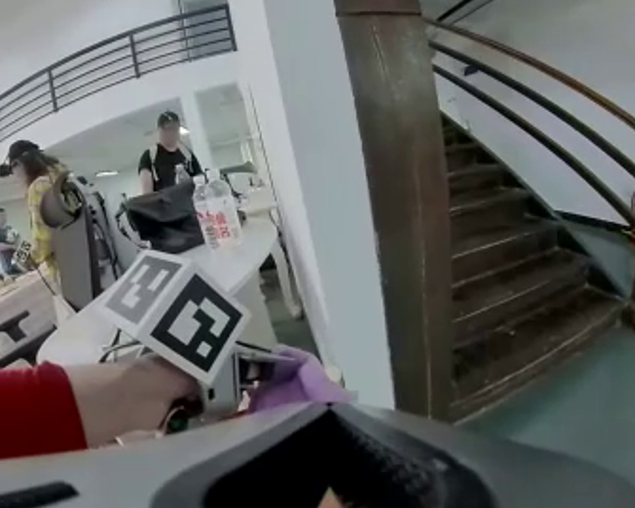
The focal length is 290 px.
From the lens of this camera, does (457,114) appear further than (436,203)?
Yes

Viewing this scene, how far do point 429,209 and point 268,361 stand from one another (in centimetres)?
33.4

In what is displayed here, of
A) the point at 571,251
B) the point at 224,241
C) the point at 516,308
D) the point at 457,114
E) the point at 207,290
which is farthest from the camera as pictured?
the point at 457,114

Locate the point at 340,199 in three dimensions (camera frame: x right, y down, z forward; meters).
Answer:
(0.033, -0.079, 0.413)

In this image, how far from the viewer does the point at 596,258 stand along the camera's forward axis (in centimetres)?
108.3

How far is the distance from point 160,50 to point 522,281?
5002mm

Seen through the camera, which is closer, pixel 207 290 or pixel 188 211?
pixel 207 290

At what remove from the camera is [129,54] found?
10.799 feet

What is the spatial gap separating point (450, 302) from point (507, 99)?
3.111 meters

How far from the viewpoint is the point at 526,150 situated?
2.528m

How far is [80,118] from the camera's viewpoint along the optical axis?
331.5 centimetres

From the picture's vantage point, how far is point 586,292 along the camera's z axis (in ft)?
3.506

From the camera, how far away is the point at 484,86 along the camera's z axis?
266.3 centimetres

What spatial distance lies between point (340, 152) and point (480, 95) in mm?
1884

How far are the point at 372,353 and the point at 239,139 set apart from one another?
468.5cm

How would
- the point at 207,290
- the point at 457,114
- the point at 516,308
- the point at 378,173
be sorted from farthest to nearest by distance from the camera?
the point at 457,114, the point at 516,308, the point at 378,173, the point at 207,290

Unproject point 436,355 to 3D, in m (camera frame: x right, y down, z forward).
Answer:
(0.238, 0.203, 0.525)

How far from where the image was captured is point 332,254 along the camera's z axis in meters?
0.436

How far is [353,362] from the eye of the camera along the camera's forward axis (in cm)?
50.3

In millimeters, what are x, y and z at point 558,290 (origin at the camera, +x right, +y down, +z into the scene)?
(1113, 164, 1073)

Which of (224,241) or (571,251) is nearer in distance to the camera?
(224,241)

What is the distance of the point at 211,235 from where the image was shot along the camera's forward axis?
0.790m

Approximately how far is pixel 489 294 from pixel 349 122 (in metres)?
1.045
